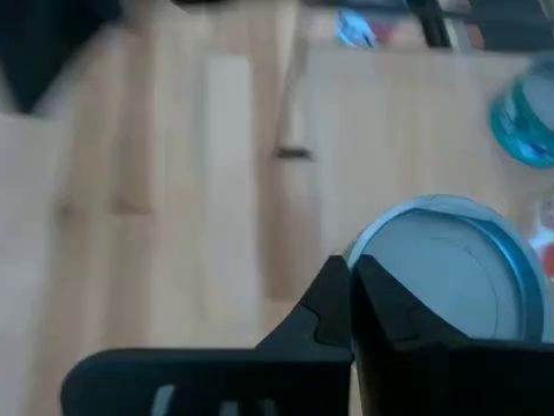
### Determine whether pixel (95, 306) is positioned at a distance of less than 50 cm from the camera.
yes

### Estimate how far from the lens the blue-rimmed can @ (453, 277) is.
10.9 cm

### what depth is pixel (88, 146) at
36.8 cm

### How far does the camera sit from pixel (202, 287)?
32.8 cm

